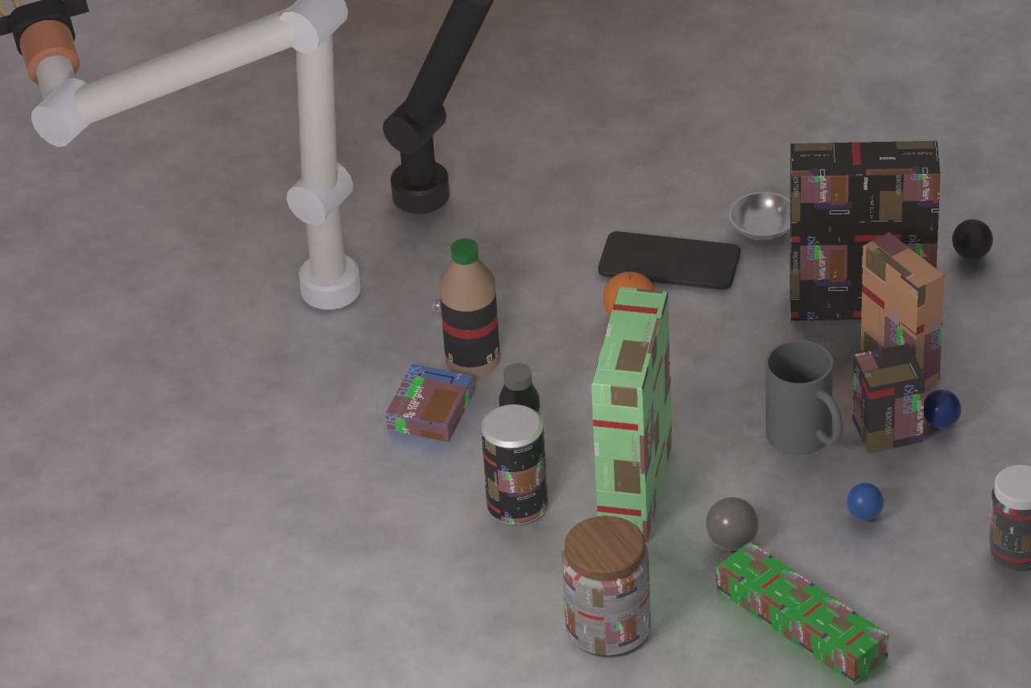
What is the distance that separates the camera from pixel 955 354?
3906 mm

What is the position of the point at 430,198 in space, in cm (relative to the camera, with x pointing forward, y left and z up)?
(411.7, 10.0, 17.2)

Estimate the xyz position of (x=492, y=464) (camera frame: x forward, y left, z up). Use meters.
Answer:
(3.685, 0.024, -0.127)

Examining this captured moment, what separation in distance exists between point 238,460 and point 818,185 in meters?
0.705

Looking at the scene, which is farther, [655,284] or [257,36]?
[655,284]

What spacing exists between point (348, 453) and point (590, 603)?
0.420 meters

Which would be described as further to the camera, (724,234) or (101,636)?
(724,234)

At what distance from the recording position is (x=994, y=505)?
361.0 centimetres

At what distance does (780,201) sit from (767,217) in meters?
0.024

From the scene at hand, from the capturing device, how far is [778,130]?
422.0cm

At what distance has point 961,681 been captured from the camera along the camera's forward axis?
11.611 ft

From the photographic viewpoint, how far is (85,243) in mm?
4124

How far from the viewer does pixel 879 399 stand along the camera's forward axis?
12.281ft

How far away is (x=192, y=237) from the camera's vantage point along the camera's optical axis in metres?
4.123

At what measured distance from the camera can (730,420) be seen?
384.2cm

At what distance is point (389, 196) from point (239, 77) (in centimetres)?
31.3
